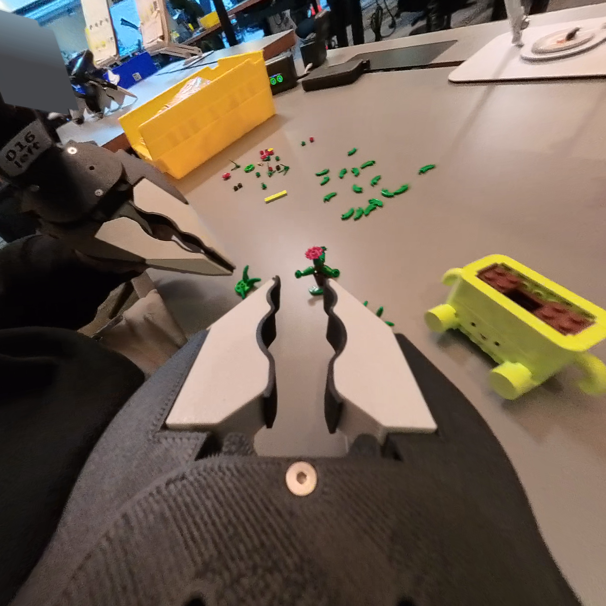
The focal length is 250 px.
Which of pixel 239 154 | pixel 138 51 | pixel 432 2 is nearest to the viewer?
pixel 239 154

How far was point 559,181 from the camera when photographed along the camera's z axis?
0.723 feet

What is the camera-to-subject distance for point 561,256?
182 millimetres

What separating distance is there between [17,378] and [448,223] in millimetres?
379

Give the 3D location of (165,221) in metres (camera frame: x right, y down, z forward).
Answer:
(-0.115, -0.068, 0.213)

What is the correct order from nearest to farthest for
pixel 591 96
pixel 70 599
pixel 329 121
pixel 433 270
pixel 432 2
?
pixel 70 599, pixel 433 270, pixel 591 96, pixel 329 121, pixel 432 2

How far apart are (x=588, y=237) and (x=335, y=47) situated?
317.7 cm

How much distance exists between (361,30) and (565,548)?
2.878 meters

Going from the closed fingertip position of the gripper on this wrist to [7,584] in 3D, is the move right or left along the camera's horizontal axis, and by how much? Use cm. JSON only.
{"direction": "left", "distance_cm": 13.3}

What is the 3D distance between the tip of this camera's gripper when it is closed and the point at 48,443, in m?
0.197

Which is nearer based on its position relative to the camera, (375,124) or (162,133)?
(375,124)

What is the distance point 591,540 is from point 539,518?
1.7 cm

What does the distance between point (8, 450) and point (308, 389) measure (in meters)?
0.188

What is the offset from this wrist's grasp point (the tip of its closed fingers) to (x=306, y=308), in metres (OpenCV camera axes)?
(0.003, 0.019, 0.076)

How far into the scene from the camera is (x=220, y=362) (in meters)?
0.081

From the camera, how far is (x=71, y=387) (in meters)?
0.209

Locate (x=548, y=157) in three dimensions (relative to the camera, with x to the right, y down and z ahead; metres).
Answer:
(0.232, -0.137, 0.240)

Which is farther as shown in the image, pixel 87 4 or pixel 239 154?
pixel 87 4

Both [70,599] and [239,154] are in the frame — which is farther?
[239,154]

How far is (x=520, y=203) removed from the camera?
22.0 cm

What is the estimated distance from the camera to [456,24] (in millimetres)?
2253

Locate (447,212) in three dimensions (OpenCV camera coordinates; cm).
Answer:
(13.7, -8.6, 24.1)

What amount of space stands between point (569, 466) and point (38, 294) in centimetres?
45.9

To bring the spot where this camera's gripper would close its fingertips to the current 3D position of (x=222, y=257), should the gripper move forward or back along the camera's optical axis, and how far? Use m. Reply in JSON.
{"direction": "forward", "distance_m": 0.060}

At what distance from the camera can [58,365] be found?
0.735 ft

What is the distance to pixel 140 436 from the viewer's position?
0.060 meters

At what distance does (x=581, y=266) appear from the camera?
0.174 m
